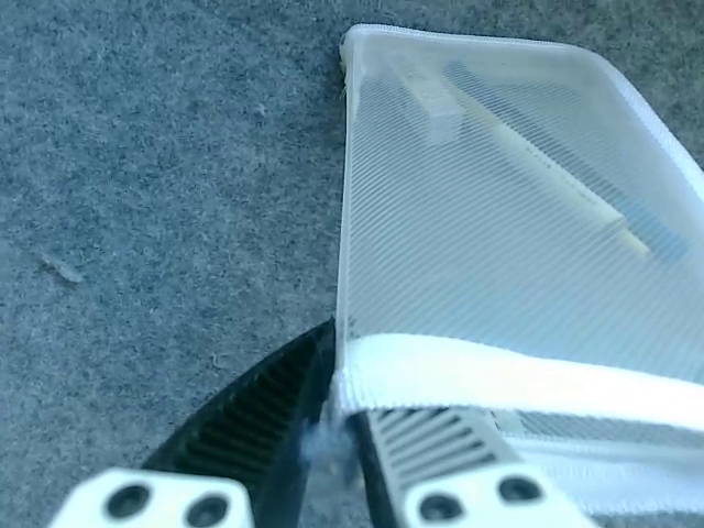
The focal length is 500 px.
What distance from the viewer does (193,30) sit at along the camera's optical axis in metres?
0.252

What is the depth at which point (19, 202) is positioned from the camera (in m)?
0.258

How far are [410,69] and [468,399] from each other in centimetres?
18.5

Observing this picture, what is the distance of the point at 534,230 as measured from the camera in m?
0.201

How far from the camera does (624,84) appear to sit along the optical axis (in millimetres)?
243

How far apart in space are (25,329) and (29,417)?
0.152 ft

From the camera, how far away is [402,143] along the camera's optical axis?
23.2 centimetres

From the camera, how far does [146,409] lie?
0.259 meters

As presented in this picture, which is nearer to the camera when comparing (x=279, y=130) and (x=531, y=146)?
(x=531, y=146)

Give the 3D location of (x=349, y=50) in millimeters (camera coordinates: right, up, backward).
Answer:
(-2, 105, -244)

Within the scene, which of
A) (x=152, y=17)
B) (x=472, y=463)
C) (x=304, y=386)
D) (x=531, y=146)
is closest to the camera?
(x=472, y=463)

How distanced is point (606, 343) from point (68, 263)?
0.251 m

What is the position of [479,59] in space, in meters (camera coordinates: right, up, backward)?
(0.061, 0.099, -0.241)

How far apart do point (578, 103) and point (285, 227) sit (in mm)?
154

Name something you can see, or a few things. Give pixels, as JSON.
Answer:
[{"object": "translucent mesh pouch", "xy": [496, 221]}]

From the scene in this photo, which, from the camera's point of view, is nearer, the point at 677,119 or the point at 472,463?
the point at 472,463

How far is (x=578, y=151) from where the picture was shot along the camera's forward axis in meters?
0.234

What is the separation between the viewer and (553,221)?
0.675 feet
